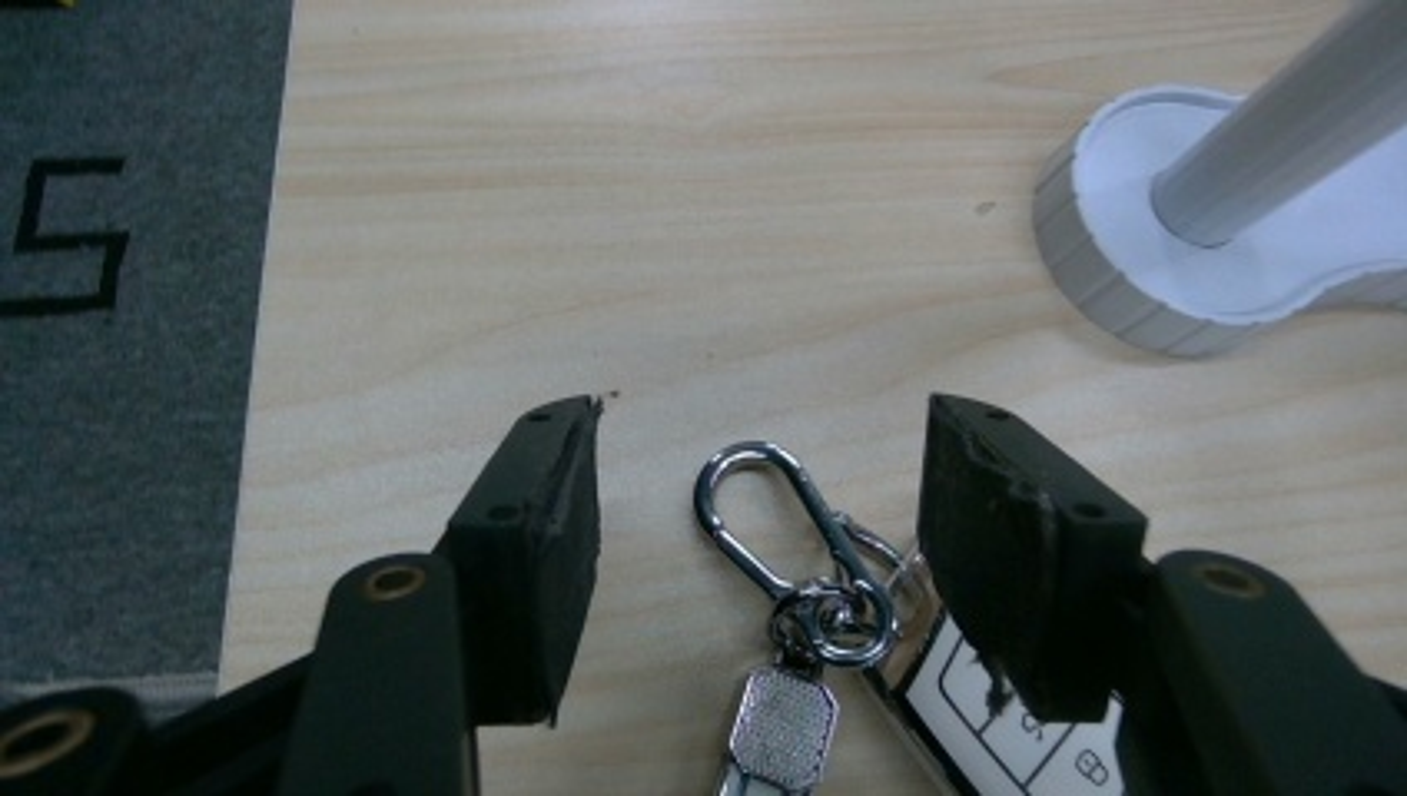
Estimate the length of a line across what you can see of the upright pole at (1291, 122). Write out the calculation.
True size ≈ 1.9 cm
Opposite edges: (1262, 87), (1333, 171)
Apparent size = sqrt((1333 - 1262)^2 + (171 - 87)^2) = 110 px
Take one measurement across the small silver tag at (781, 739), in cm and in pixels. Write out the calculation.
True size ≈ 1.7 cm
Opposite edges: (734, 726), (827, 752)
Apparent size = sqrt((827 - 734)^2 + (752 - 726)^2) = 97 px
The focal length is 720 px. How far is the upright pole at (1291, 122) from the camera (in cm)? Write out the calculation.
Distance from the camera = focal length * true size / apparent size = 720 * 1.9 / 110 = 12.4 cm
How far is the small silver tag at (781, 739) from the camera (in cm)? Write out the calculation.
Distance from the camera = focal length * true size / apparent size = 720 * 1.7 / 97 = 12.6 cm
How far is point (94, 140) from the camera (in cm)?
84.7
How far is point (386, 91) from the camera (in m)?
0.163
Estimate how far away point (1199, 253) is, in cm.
15.1
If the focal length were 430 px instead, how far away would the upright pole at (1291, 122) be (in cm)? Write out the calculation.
Distance from the camera = focal length * true size / apparent size = 430 * 1.9 / 110 = 7.4 cm
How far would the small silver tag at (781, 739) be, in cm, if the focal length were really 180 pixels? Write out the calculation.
Distance from the camera = focal length * true size / apparent size = 180 * 1.7 / 97 = 3.2 cm
